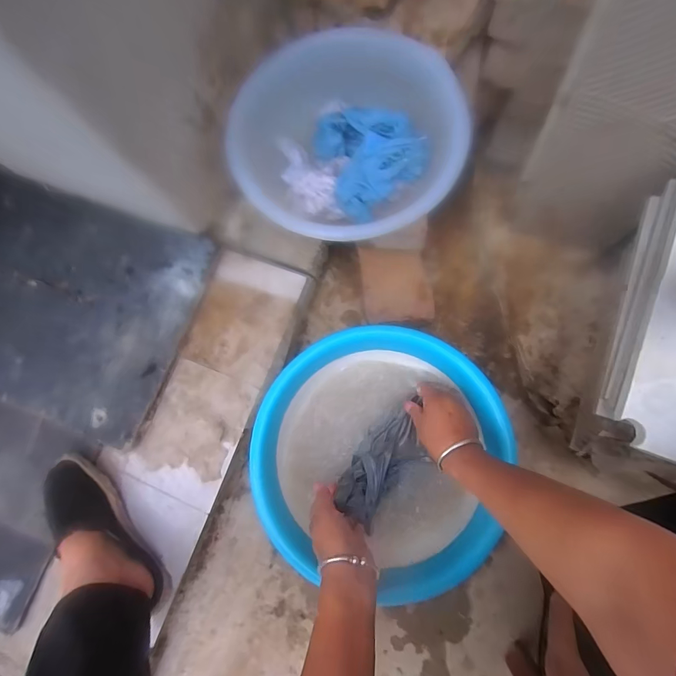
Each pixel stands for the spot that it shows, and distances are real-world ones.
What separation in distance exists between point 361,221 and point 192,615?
652 mm

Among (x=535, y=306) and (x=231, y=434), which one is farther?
(x=535, y=306)

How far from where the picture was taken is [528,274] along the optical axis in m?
0.655

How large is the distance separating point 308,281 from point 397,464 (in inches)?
12.32

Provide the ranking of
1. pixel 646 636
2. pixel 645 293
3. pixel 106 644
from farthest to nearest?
pixel 645 293 → pixel 106 644 → pixel 646 636

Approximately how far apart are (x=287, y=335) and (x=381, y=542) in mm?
324

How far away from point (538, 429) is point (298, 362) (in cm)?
39.1

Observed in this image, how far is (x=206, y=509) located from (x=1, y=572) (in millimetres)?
320

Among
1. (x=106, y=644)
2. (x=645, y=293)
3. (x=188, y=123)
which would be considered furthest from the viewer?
(x=188, y=123)

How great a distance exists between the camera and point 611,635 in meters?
0.235

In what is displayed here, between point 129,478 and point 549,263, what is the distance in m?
0.755

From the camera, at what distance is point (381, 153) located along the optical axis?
1.706 ft

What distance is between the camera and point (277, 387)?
528 millimetres

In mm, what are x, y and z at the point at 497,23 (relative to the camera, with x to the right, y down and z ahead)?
(221, -434, 526)

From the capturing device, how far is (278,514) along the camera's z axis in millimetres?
504

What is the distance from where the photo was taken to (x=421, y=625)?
1.835 feet

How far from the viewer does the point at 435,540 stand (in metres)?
0.513

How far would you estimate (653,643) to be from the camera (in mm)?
211

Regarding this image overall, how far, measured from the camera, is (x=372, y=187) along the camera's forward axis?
0.531m

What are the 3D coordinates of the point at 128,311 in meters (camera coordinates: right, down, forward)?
(-0.329, -0.042, 0.597)

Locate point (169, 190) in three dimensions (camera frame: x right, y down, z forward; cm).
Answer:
(-20.6, -18.0, 46.5)

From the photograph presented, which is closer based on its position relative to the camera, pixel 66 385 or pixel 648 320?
pixel 648 320

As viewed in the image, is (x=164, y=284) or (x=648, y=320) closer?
(x=648, y=320)
